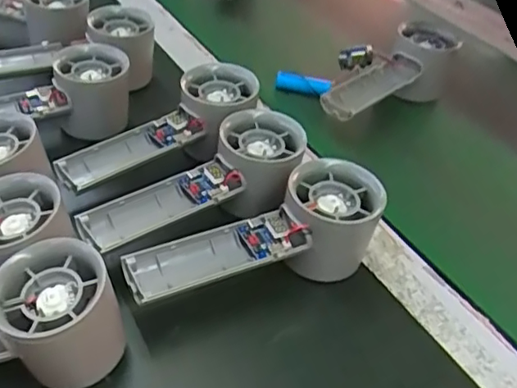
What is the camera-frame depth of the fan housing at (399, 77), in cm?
51.1
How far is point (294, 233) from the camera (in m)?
0.32
